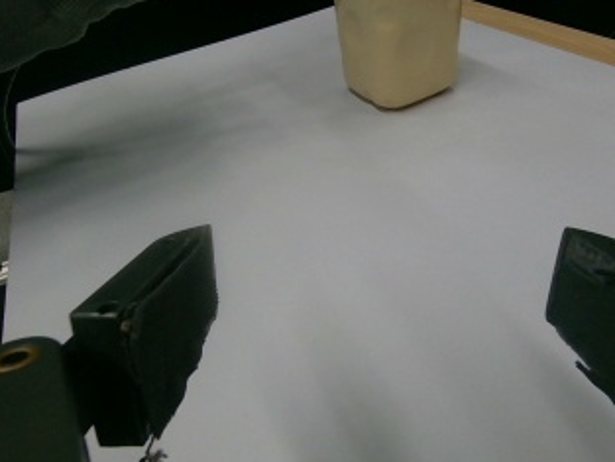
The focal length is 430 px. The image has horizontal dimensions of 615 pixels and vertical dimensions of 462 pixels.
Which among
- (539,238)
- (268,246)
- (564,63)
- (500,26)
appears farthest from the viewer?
(500,26)

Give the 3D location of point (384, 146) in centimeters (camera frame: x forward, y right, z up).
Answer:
(32.6, 6.0, 6.5)

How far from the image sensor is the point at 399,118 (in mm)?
352

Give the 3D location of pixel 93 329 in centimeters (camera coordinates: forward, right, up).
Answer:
(6.6, -3.2, -1.5)

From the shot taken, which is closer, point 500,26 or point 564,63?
point 564,63

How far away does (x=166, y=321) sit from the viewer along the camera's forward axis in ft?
0.244

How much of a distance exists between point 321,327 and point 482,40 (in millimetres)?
377

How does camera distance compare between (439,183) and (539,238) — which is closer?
(539,238)

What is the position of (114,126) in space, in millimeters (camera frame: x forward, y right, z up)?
(439, -190, 104)

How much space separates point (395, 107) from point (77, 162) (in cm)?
28.6

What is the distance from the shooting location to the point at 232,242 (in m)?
0.279

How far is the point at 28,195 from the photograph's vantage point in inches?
14.62

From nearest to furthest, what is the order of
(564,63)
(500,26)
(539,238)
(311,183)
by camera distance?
1. (539,238)
2. (311,183)
3. (564,63)
4. (500,26)

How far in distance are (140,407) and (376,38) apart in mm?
313

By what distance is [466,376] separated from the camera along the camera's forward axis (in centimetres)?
18.5

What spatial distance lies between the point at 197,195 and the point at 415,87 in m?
0.196

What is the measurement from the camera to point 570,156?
0.912ft

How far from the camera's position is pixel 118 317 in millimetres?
65

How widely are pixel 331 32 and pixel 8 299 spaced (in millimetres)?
439

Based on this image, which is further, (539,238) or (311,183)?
(311,183)

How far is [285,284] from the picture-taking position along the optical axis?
24.5 centimetres

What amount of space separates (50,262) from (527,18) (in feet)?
1.868

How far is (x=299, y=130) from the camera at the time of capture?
0.367 meters
